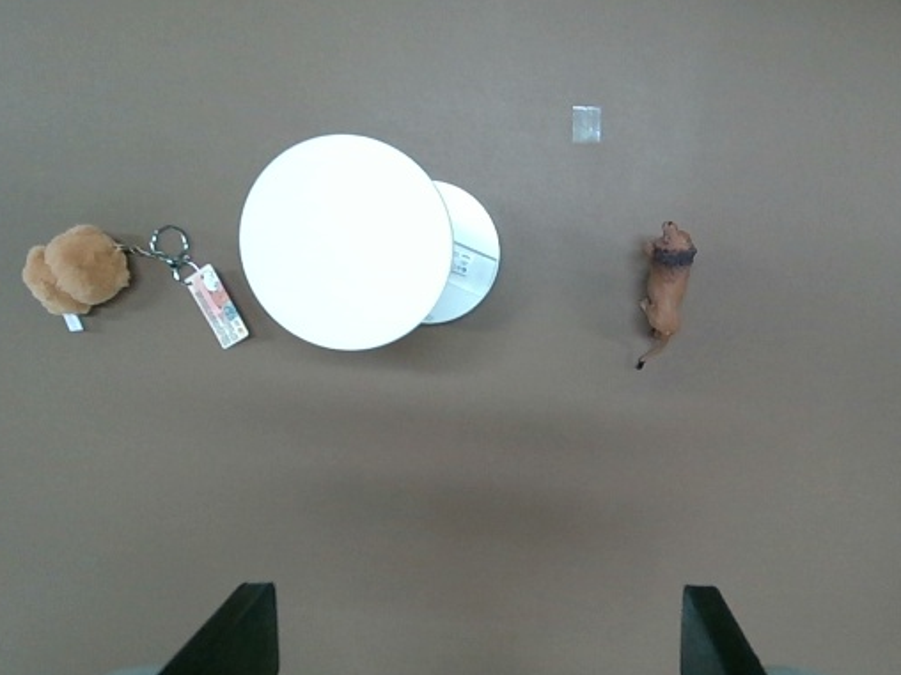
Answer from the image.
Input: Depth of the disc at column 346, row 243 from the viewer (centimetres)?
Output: Roughly 37.1 centimetres.
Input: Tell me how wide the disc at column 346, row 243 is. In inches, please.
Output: About 4.5 inches across.
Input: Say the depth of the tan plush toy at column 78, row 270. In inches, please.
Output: That's 21.4 inches.
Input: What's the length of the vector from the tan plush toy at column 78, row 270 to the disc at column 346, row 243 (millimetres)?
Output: About 313 millimetres apart.
